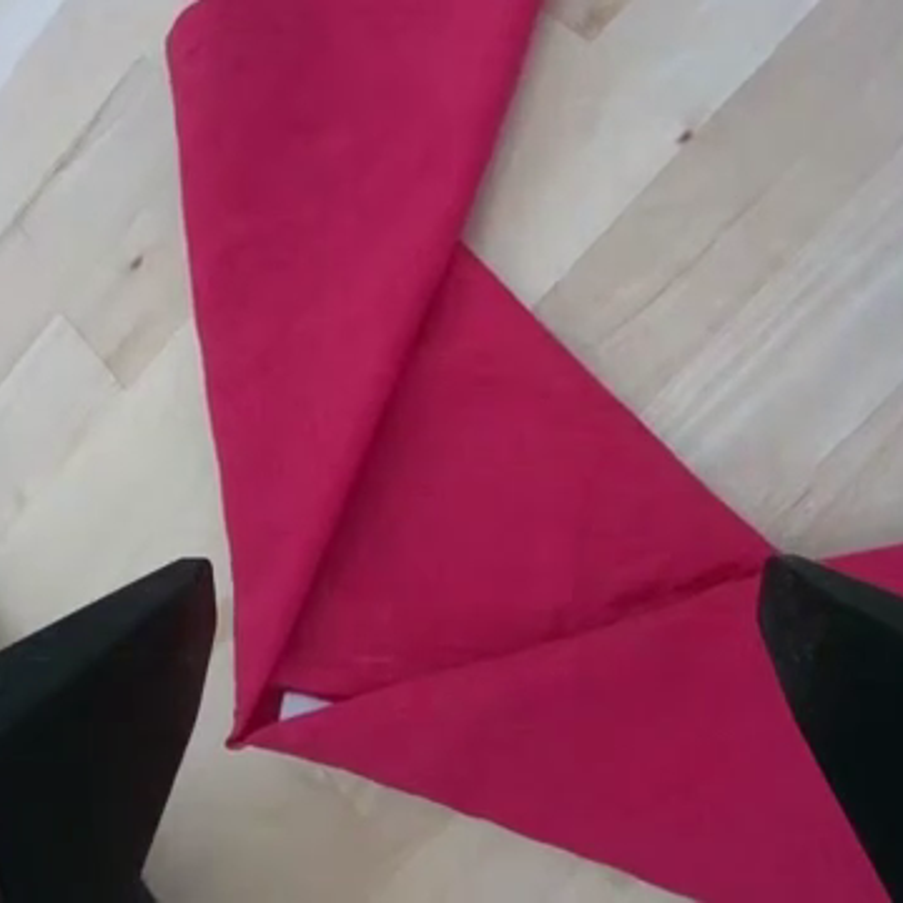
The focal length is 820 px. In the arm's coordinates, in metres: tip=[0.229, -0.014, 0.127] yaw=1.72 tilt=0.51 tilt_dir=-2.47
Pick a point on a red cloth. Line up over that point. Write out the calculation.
Red cloth: at (500, 568)
Spot straight below the gripper: (582, 564)
Gap right in the picture ≈ -0.024 m
Gap up in the picture ≈ -0.001 m
Picture right, in the arm's axes = (cos(yaw), sin(yaw)) = (cos(1.72), sin(1.72)) = (-0.149, 0.989)
Picture up, in the arm's axes = (-sin(yaw), cos(yaw)) = (-0.989, -0.149)
Move = gap right × picture right + gap up × picture up = -0.024 × (-0.149, 0.989) + (-0.001) × (-0.989, -0.149) = (0.005, -0.024) m
New position = tip + move = (0.229, -0.014) + (0.005, -0.024) = (0.234, -0.038) m
Length of the move = √(0.005² + (-0.024)²) = 0.025 m
Lined up before moving (within 0.02 m)? 0.025 ≥ 0.02, so no
